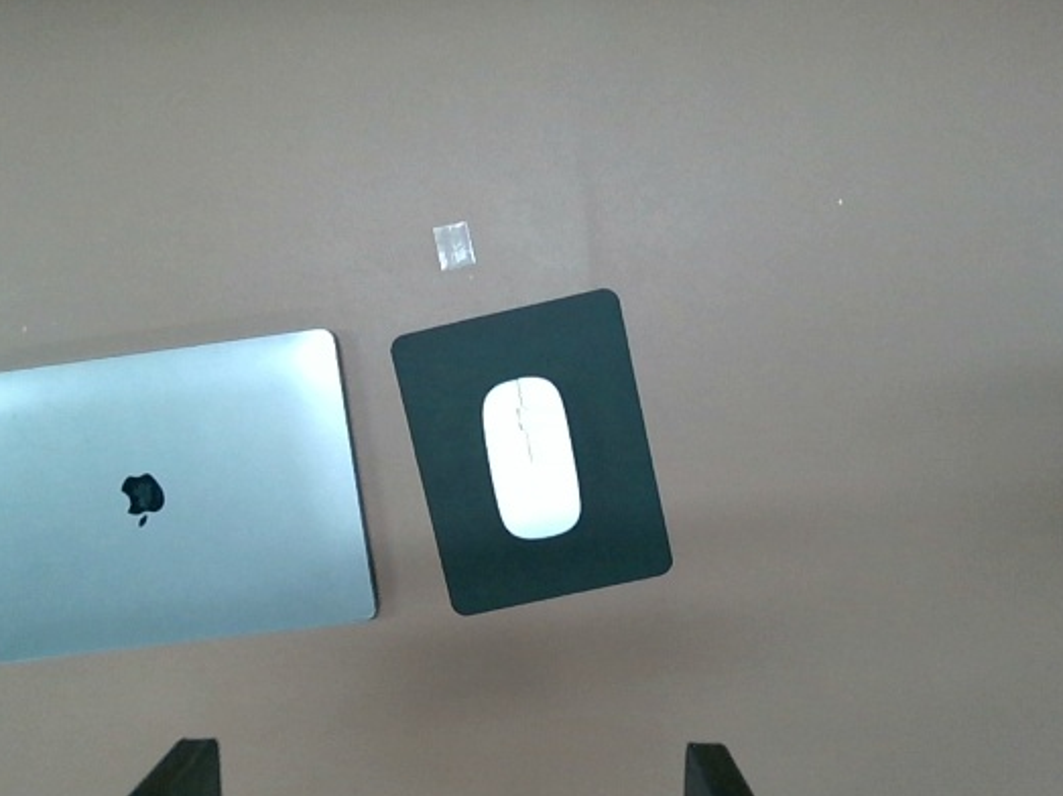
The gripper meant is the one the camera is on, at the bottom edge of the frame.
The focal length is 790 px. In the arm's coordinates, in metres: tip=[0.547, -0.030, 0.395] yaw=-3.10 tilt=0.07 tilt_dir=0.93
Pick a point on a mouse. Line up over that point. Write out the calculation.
Mouse: at (527, 433)
Going straight down, the gripper lands at: (516, 470)
Error right in the image ≈ 0.008 m
Error up in the image ≈ 0.026 m
Image right, in the arm's axes = (cos(yaw), sin(yaw)) = (cos(-3.10), sin(-3.10)) = (-0.999, -0.042)
Image up, in the arm's axes = (-sin(yaw), cos(yaw)) = (0.042, -0.999)
Move = error right * image right + error up * image up = 0.008 * (-0.999, -0.042) + 0.026 * (0.042, -0.999) = (-0.007, -0.026) m
Target = tip + move = (0.547, -0.030) + (-0.007, -0.026) = (0.540, -0.056) m
Length of the move = sqrt((-0.007)^2 + (-0.026)^2) = 0.027 m
Lined up already (within 0.02 m)? 0.027 >= 0.02, so no
